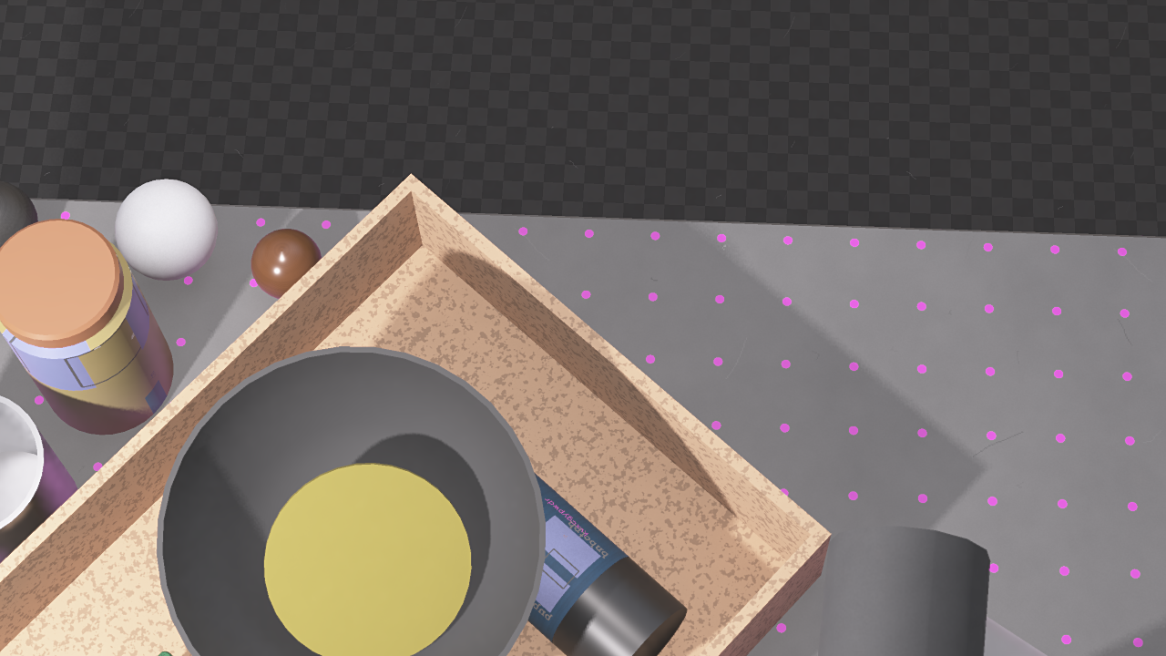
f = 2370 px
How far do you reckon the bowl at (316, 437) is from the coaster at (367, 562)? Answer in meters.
0.08 m.
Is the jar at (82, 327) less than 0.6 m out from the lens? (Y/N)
N.
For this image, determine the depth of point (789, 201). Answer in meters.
2.25 m.
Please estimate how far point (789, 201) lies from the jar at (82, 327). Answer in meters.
1.16 m.
